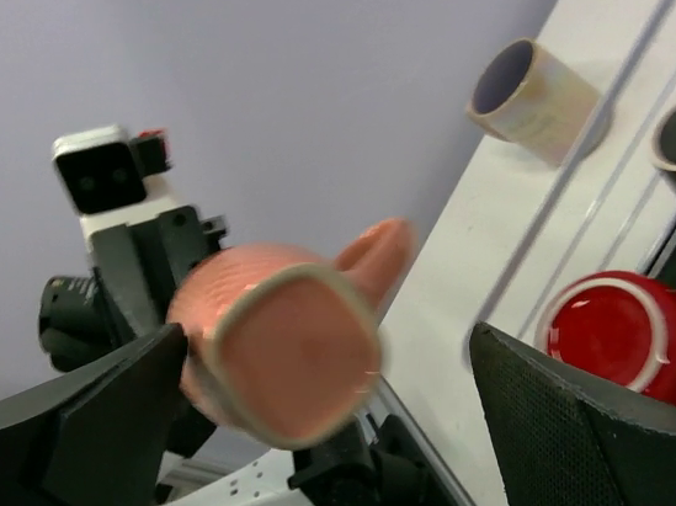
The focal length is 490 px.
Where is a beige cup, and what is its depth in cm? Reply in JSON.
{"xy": [536, 81], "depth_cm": 45.2}
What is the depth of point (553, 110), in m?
0.468
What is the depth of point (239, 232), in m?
0.678
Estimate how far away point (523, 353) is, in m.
0.116
